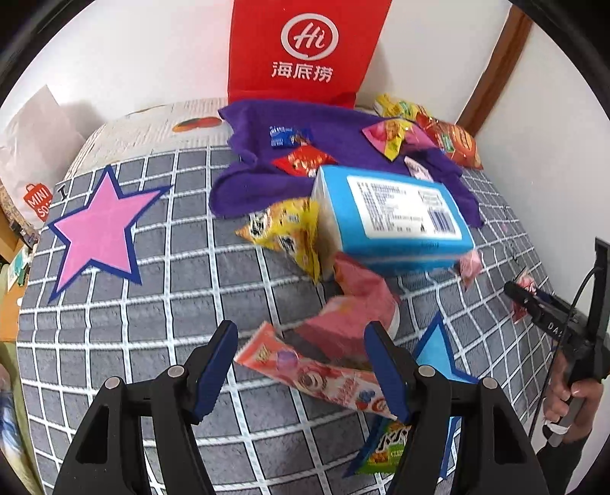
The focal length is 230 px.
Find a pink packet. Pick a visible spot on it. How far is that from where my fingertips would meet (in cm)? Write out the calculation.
Where the fingertips would meet: pixel (300, 325), depth ≈ 13.1 cm
Pink packet: pixel (337, 330), depth ≈ 13.2 cm
Ahead = object depth - fingertip depth = 13.2 - 13.1 = 0.1 cm
Right of the fingertips ≈ 2.2 cm
Down from the fingertips ≈ 0.4 cm
Total distance = √(ahead² + right² + down²) = √(0.1² + 2.2² + 0.4²) = 2.2 cm
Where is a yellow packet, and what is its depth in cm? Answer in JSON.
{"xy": [286, 227], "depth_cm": 16.8}
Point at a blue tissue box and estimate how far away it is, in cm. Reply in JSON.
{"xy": [397, 224], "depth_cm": 17.4}
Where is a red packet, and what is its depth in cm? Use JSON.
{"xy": [304, 162], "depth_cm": 24.3}
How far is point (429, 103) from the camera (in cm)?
46.3
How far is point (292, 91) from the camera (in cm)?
30.0
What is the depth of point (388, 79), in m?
0.39
